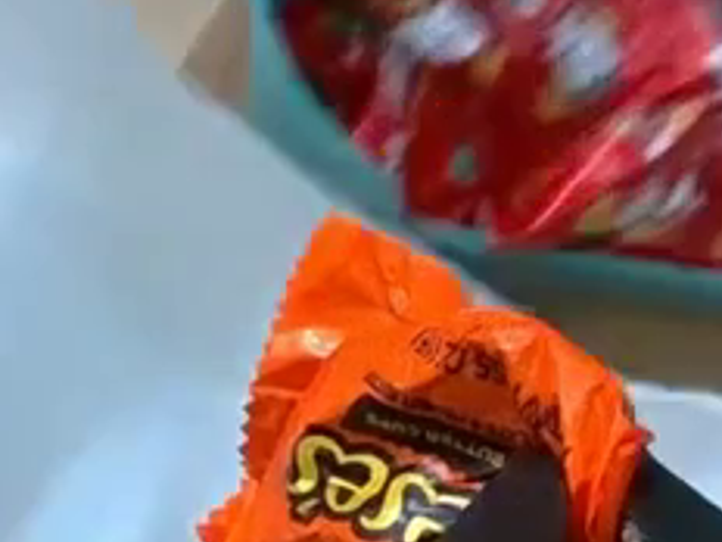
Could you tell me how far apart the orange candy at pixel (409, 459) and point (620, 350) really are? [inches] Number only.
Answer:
6.7
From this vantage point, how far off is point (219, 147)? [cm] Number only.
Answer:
20.7
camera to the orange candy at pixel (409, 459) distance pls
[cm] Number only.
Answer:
11.3
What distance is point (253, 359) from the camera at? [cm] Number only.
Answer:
23.0
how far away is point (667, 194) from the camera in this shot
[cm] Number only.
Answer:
25.4
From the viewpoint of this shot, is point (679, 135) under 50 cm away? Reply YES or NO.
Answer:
YES
